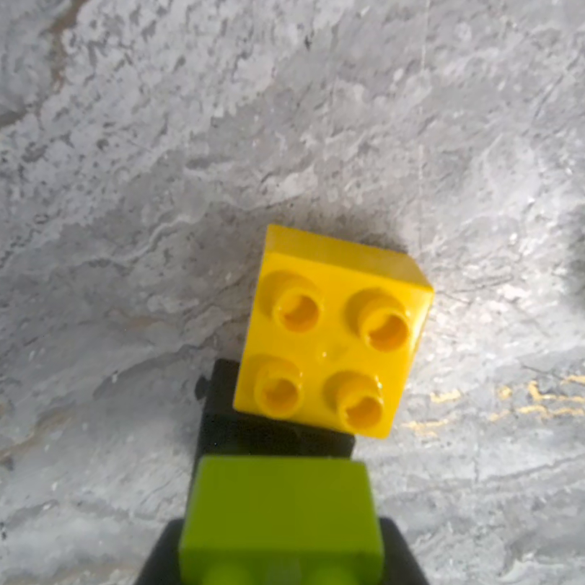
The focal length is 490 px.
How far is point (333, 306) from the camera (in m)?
0.085
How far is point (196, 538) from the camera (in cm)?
7.4
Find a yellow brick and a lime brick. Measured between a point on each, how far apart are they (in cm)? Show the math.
Yellow brick: pixel (333, 330), depth ≈ 8.6 cm
Lime brick: pixel (282, 526), depth ≈ 7.6 cm
Difference across the image ≈ 2.9 cm
Depth difference = 8.6 − 7.6 = 1.0 cm
Total distance = √(difference across the image² + depth difference²) = √(2.9² + 1.0²) = 3.1 cm
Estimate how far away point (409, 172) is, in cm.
10.0
